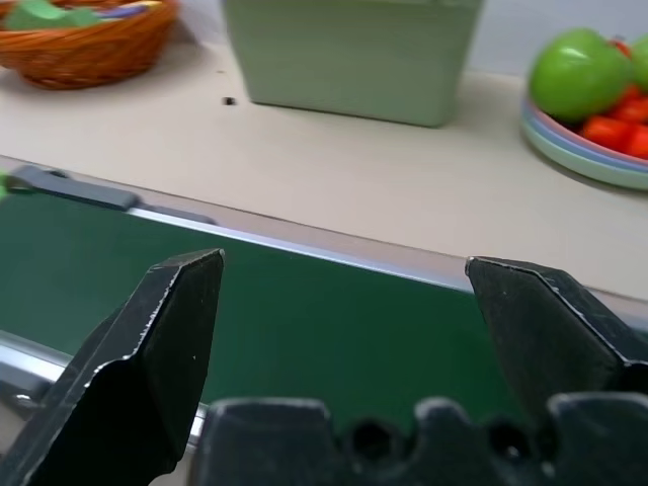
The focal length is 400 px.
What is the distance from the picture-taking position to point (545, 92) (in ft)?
1.082

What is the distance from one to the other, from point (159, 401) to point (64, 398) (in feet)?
0.044

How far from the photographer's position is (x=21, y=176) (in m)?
0.278

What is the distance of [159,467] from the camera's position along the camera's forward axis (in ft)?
0.213

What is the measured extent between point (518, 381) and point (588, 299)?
0.072 feet

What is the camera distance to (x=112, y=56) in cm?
46.0

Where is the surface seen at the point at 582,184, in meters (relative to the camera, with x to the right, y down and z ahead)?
(0.229, -0.050, 0.344)

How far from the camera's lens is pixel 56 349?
170mm

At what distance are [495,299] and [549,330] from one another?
19 millimetres

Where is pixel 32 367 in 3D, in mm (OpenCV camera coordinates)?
(-119, 52, 164)

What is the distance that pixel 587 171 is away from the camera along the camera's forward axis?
313 millimetres

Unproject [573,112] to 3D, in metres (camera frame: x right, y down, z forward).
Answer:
(0.209, -0.106, 0.324)

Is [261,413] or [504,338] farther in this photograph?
[504,338]

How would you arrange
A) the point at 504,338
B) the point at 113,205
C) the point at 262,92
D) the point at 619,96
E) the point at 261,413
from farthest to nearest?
the point at 262,92 → the point at 619,96 → the point at 113,205 → the point at 504,338 → the point at 261,413

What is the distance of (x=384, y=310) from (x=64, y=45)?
454 millimetres

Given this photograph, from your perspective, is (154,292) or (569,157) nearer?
(154,292)

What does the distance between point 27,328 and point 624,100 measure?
42.7 cm

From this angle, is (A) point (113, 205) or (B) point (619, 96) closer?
(A) point (113, 205)

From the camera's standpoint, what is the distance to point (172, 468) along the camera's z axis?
6.6 centimetres

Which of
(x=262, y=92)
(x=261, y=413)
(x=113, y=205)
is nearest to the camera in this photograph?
(x=261, y=413)

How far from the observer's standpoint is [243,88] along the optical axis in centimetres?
50.4

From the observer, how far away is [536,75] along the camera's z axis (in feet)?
1.097

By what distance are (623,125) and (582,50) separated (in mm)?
67
